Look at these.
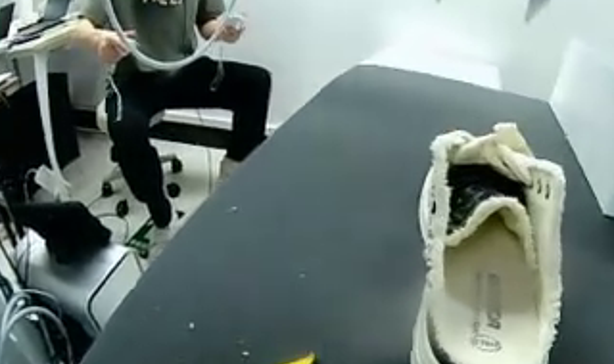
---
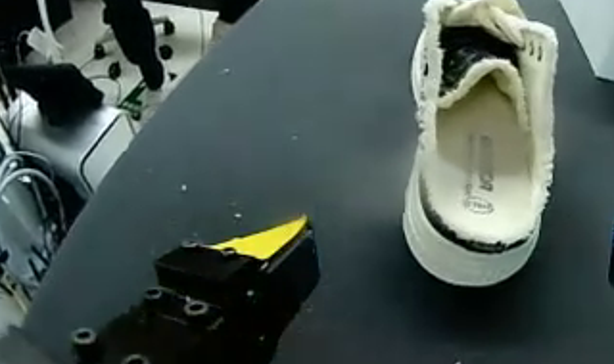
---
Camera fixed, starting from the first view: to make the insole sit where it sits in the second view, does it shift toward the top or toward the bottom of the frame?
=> toward the top
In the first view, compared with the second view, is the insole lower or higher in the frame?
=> lower
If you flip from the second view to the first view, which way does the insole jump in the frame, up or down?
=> down
